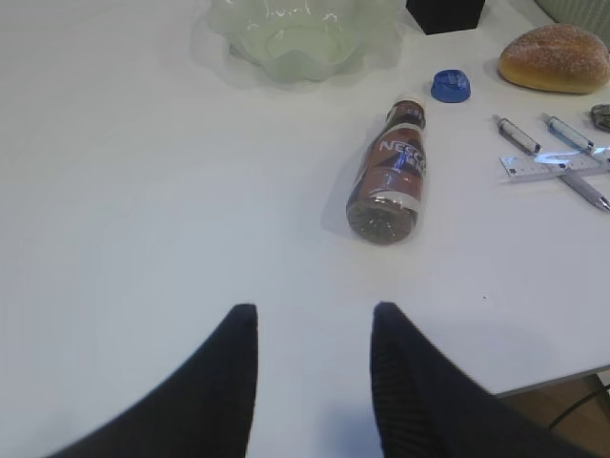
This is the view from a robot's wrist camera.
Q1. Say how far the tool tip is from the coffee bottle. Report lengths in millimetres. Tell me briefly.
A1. roughly 270 mm

